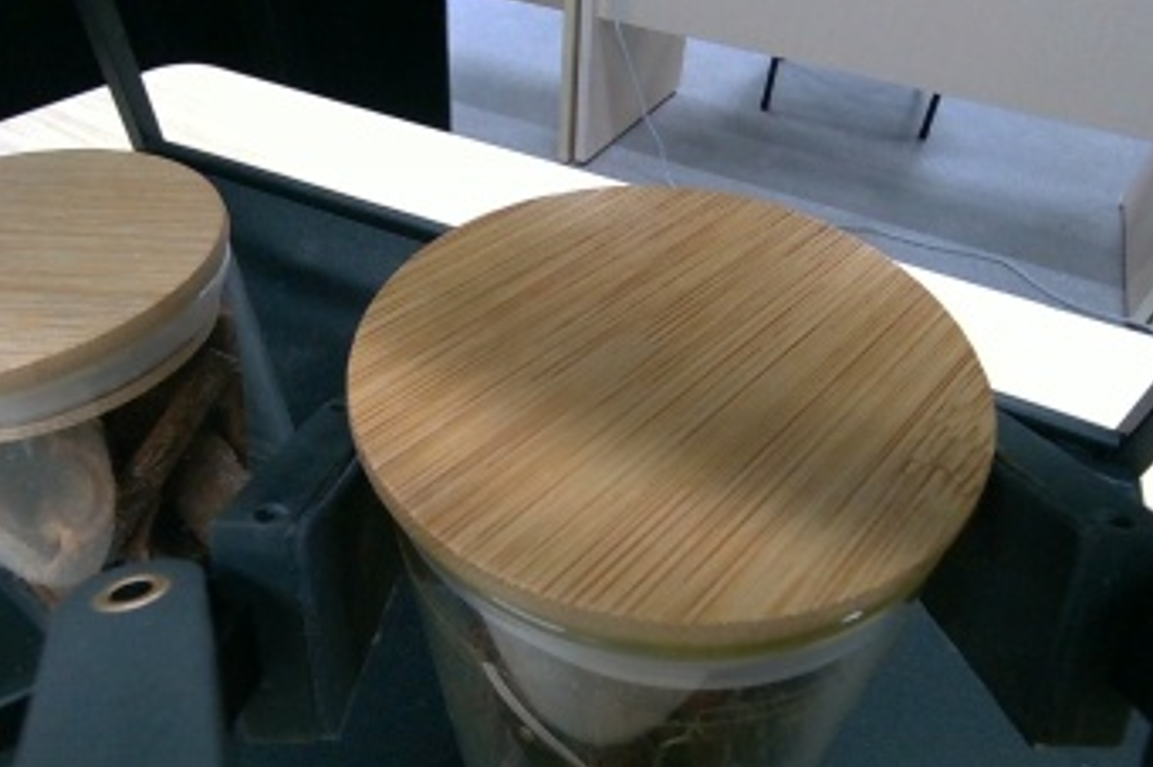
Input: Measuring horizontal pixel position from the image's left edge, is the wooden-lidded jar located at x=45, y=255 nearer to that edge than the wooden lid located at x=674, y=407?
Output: yes
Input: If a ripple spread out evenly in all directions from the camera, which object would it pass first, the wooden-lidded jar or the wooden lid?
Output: the wooden lid
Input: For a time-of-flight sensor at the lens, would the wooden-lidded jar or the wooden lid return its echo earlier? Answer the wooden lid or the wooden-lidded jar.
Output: the wooden lid
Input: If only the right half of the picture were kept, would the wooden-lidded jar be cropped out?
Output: yes
